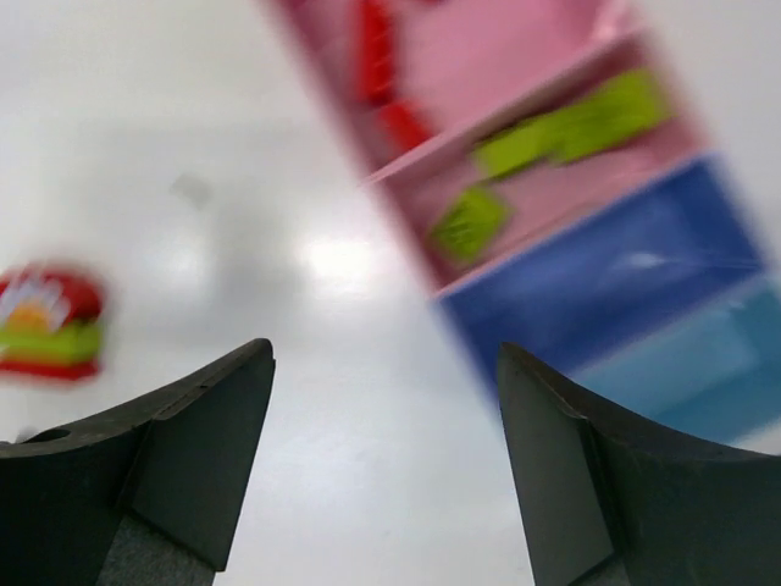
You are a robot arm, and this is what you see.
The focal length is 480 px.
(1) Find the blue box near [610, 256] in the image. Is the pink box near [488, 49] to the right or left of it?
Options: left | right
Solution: left
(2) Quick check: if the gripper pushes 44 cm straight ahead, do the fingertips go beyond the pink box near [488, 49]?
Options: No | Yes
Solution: Yes
